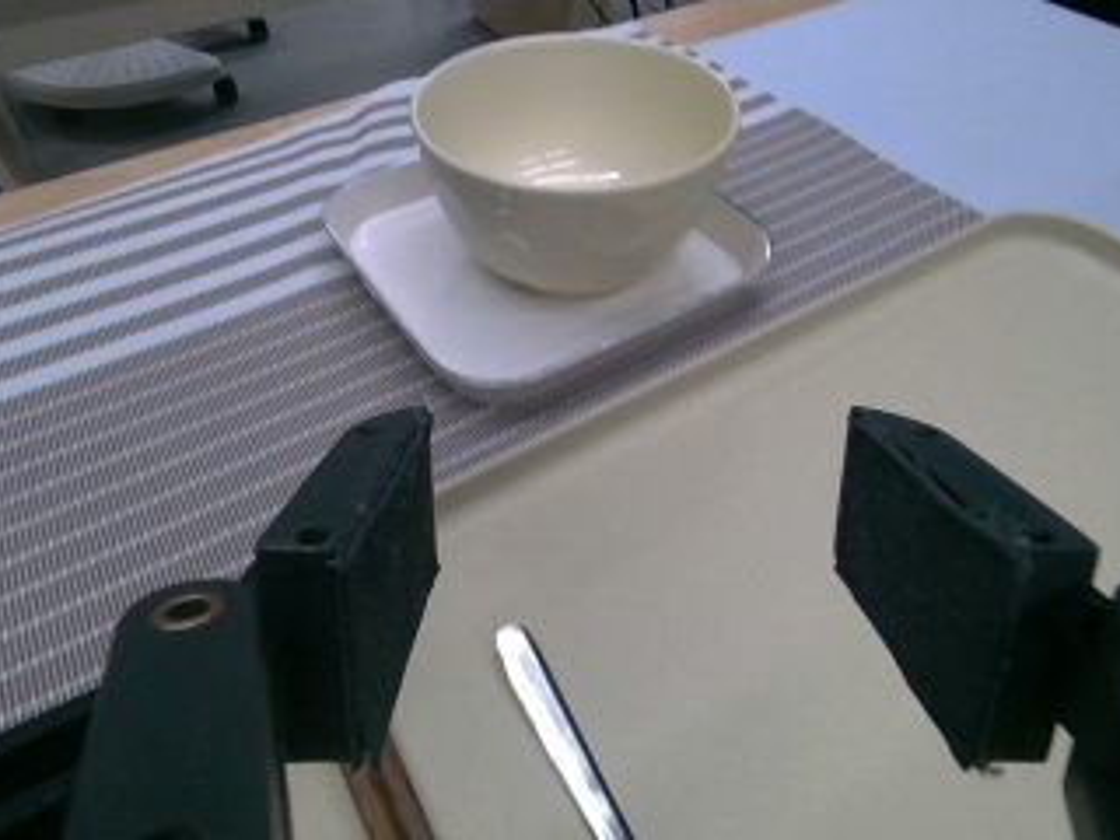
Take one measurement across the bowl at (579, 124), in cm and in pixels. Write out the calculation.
Physical size ≈ 10.1 cm
Edge pixels: (425, 166), (722, 166)
Size in the image = 722 - 425 = 297 px
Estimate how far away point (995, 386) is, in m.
0.272
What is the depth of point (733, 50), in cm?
46.8
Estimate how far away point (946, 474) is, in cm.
8.3
